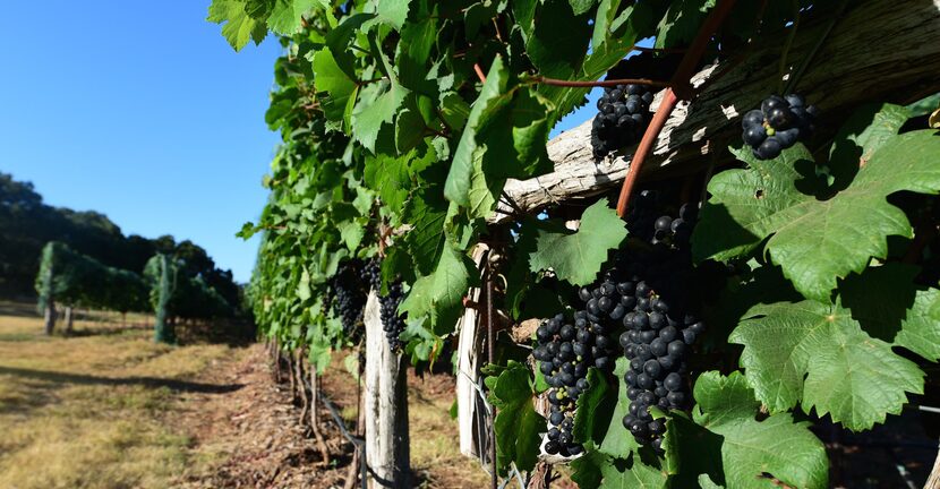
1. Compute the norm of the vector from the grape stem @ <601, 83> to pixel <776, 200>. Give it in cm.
About 15.3 centimetres.
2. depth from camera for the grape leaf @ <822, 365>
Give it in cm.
About 45.3 centimetres.
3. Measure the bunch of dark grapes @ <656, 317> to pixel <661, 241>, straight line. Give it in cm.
About 6.9 centimetres.
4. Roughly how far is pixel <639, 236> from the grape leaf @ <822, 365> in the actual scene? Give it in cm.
About 17.6 centimetres.
